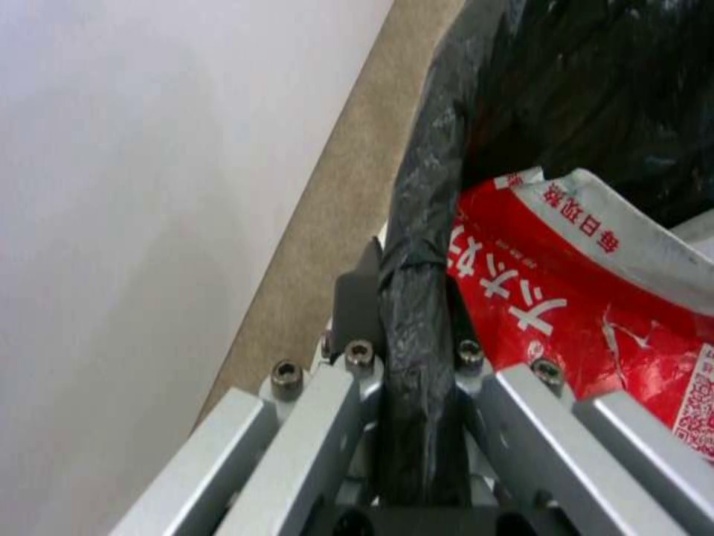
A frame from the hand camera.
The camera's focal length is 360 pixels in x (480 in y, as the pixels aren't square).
Q: depth check: pixel (458, 106) beyond pixel (389, 106)?
A: no
Q: closer one? pixel (172, 248) / pixel (253, 192)
A: pixel (172, 248)
Q: Check if pixel (304, 192) is closer to camera than pixel (246, 383).
A: no
Q: Depth estimate for pixel (95, 331), please. (in meters) Leave out the unit.
A: 0.297
Q: I'd like to know the distance between pixel (458, 106) and pixel (246, 383). (in meters) Leave out the unit.
A: 0.466
Q: Based on this photo, what's the distance between pixel (304, 192) and pixel (172, 248) (meters)? Leave out the unit.
A: 0.324
